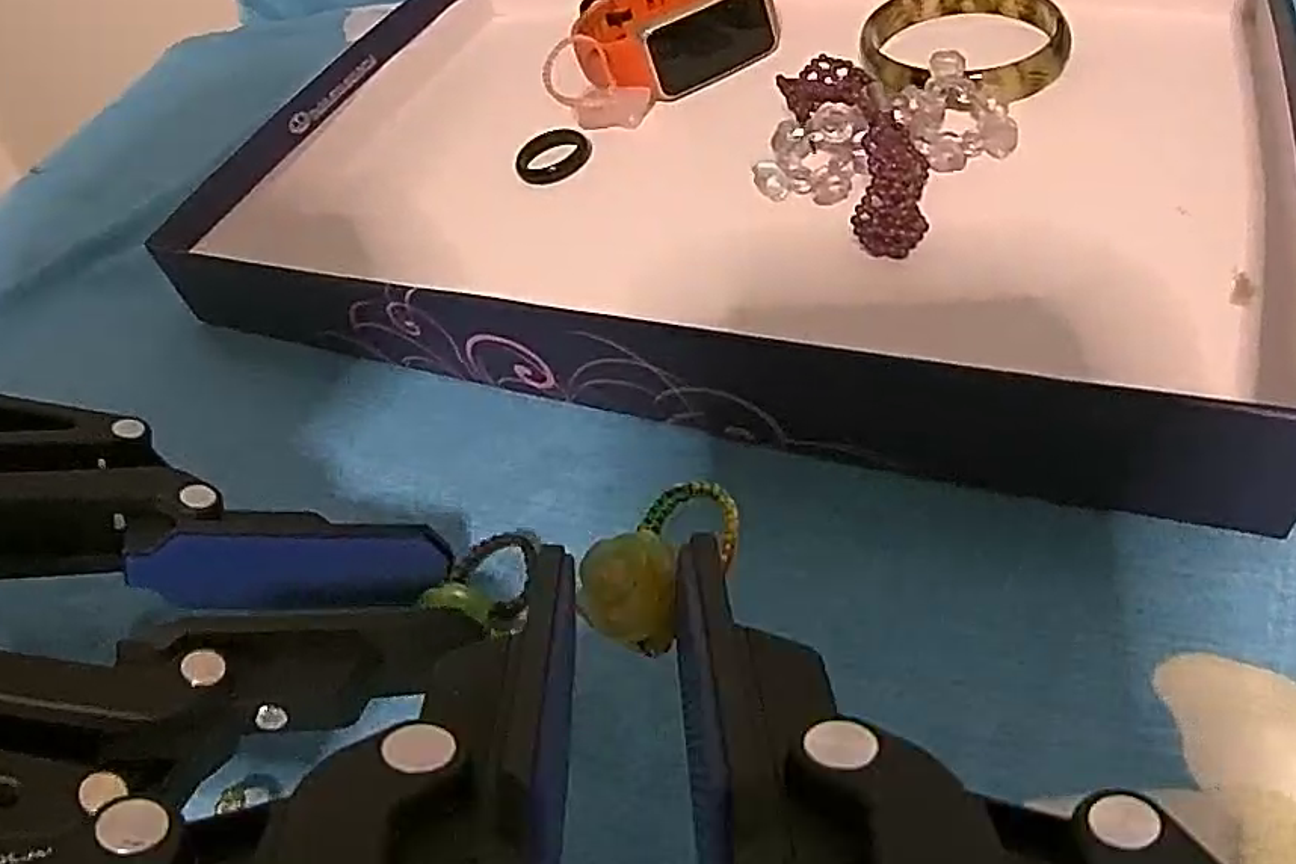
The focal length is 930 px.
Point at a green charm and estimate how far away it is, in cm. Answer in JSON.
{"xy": [626, 577], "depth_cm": 12.7}
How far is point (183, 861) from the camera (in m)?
0.064
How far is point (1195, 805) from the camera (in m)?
0.100
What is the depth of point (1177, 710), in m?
0.112
